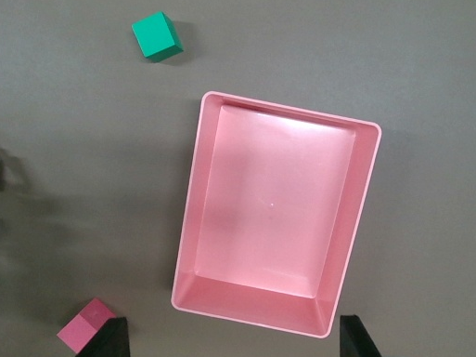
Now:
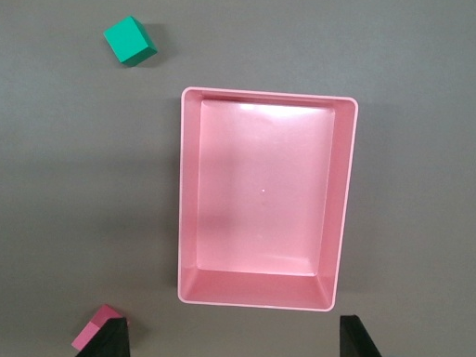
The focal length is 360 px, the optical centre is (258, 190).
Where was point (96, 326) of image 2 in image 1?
[87, 322]
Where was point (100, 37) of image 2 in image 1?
[128, 29]
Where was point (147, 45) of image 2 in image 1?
[174, 42]
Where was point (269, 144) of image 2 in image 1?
[284, 158]
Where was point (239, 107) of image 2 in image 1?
[259, 117]
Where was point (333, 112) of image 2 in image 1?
[354, 134]
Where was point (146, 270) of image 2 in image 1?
[142, 268]
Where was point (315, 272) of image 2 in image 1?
[313, 295]
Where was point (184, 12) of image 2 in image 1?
[215, 14]
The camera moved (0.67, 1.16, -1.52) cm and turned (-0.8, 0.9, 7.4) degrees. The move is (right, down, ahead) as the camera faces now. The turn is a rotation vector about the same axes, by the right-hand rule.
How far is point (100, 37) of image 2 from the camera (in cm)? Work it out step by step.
Same point in image 1: (128, 29)
Lens distortion: small
With the camera's turn undone = (128, 29) rotated by (0.8, -0.9, -7.4) degrees = (100, 41)
Shift in y = 41 − 37 = 4 px, too small to triangulate
Depth ≈ 56.3 cm
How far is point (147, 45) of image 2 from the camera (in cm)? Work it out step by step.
Same point in image 1: (174, 42)
Lens distortion: small
With the camera's turn undone = (174, 42) rotated by (0.8, -0.9, -7.4) degrees = (149, 48)
Shift in y = 48 − 45 = 3 px, too small to triangulate
Depth ≈ 52.5 cm
